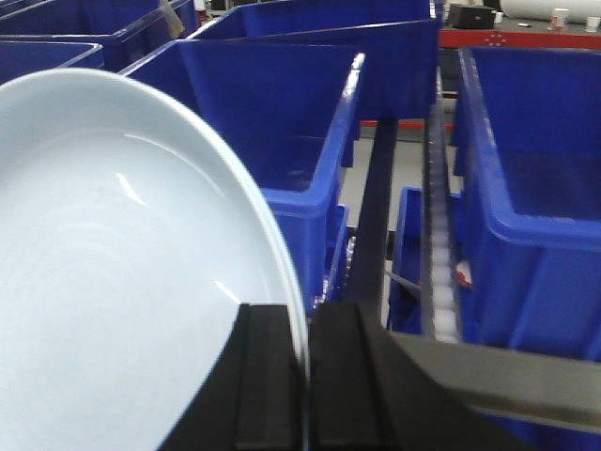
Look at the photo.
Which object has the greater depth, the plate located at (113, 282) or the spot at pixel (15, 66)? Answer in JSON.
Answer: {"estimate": "spot at pixel (15, 66)"}
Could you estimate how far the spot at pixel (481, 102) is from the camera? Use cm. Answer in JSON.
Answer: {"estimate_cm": 57.5}
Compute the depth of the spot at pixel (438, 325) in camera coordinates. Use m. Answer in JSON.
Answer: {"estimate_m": 0.491}
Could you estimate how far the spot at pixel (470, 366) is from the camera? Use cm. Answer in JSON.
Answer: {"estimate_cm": 45.2}
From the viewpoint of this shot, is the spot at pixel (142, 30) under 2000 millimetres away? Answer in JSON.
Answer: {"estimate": true}
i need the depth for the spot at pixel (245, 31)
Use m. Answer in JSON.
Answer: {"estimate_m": 1.151}
